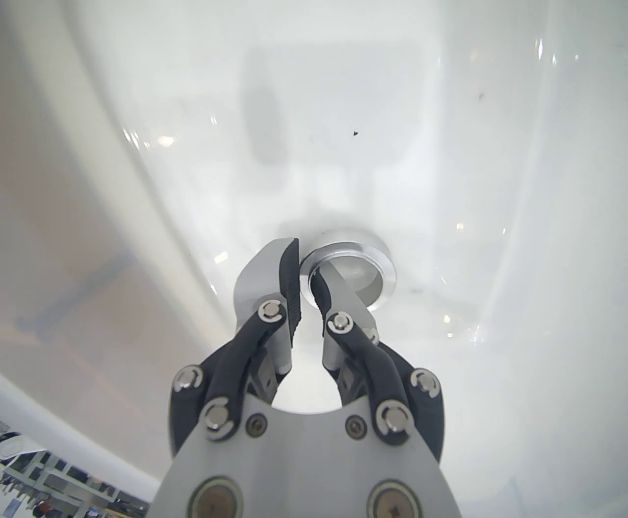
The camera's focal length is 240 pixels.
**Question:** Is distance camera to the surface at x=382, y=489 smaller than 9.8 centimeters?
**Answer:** yes

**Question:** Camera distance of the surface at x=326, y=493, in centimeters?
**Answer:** roughly 4.9 centimeters

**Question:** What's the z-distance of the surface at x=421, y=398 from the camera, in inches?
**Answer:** roughly 2.7 inches

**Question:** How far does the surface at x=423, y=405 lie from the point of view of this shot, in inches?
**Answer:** roughly 2.6 inches

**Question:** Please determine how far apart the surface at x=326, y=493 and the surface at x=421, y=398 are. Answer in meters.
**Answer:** roughly 0.037 meters

